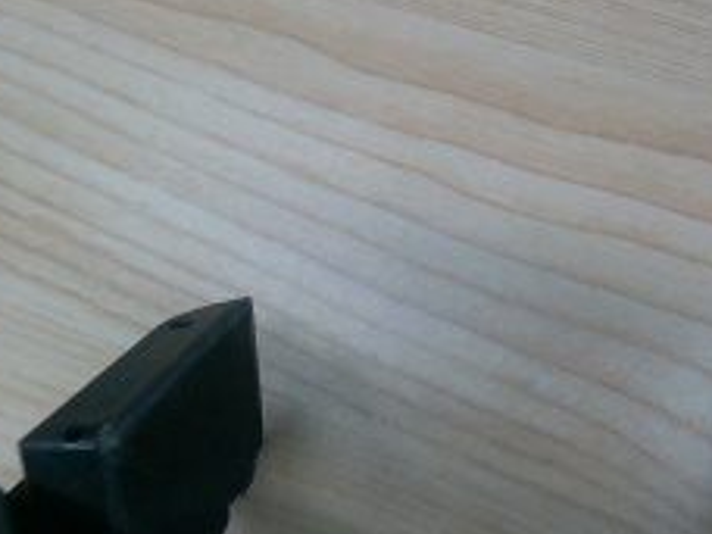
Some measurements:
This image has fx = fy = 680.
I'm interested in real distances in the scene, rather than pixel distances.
I'd like to know the distance between the point at (345,54) and the point at (316,295). -> 56 mm
Of the point at (666,510) and the point at (679,257), which sits deeper in the scene? -> the point at (679,257)
What depth does the camera see the point at (360,463) at? -> 99 mm
what depth is the point at (316,295) at -> 115 mm
Let me know whether the point at (576,494) is farther from the camera than 200 mm. -> nope
